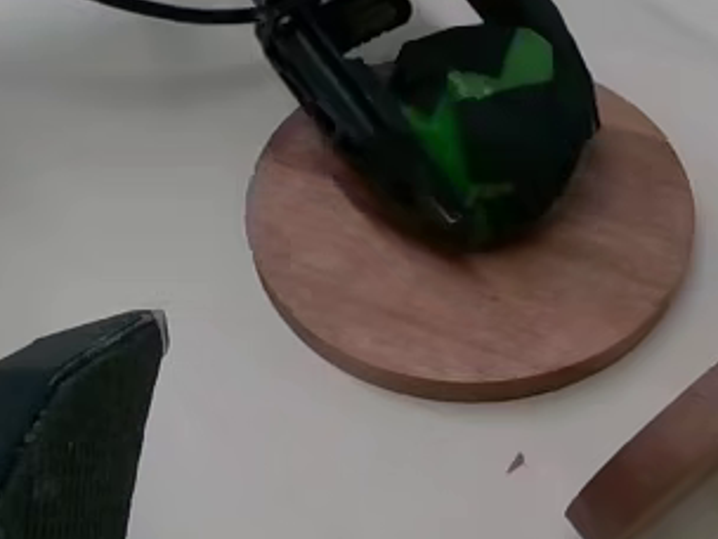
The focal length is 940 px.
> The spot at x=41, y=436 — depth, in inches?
2.8in
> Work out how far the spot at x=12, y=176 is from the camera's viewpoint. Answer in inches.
12.7in
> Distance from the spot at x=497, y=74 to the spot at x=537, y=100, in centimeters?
1.3cm
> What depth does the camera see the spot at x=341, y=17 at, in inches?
11.2in
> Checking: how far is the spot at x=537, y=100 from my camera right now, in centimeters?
25.3cm
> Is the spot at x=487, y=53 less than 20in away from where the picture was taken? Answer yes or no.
yes
